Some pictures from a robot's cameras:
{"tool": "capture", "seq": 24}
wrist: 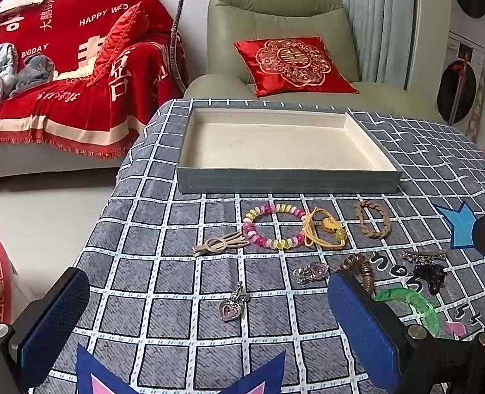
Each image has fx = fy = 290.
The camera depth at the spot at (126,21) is 0.910 m.
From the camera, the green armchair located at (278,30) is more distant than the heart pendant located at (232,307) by 0.981 m.
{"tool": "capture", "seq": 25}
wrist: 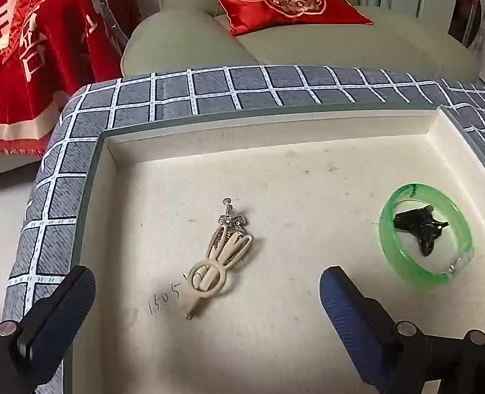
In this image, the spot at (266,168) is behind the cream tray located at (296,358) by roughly 0.074 m.
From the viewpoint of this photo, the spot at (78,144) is 0.210 m away.
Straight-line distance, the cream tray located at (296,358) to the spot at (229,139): 0.147 m.
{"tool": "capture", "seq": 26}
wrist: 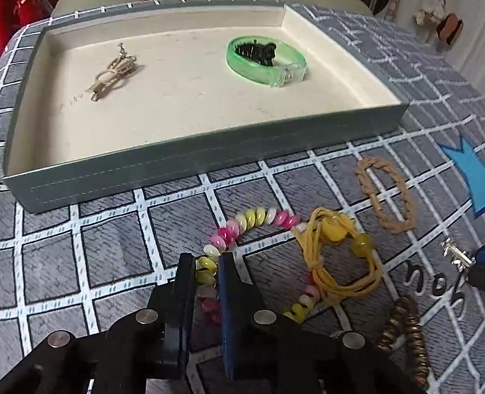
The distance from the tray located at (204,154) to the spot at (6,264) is 0.128 m.
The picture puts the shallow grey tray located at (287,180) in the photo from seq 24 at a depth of 0.329 m.
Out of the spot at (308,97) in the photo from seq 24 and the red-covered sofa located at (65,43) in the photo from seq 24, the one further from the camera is the red-covered sofa located at (65,43) in the photo from seq 24.
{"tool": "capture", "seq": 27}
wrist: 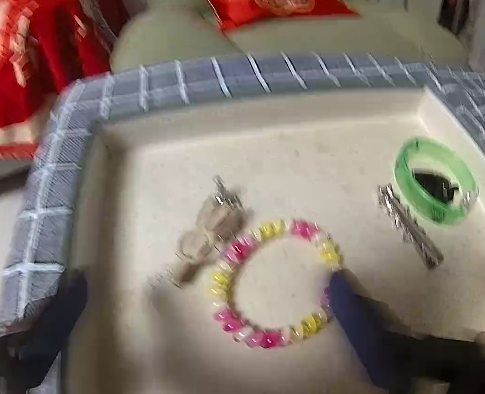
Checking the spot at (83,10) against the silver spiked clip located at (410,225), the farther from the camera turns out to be the spot at (83,10).
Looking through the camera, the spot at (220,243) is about 0.147 m away.
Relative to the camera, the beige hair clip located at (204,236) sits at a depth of 0.146 m.
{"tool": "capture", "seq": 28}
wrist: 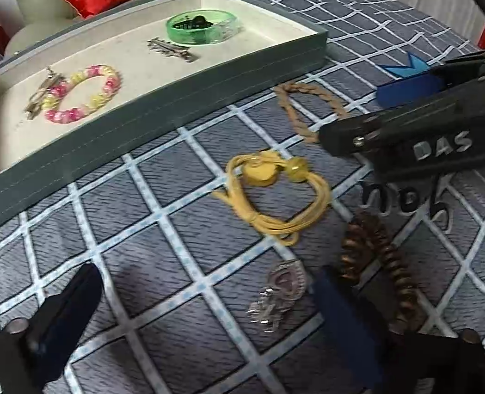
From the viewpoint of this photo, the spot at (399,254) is 0.127 m away.
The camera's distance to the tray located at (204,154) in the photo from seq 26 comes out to 0.151 m.
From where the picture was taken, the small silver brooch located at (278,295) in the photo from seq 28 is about 0.118 m away.
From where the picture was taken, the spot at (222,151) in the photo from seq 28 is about 0.166 m away.
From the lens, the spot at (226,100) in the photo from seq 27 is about 0.190 m away.
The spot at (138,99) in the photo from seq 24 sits 0.907 m from the camera.
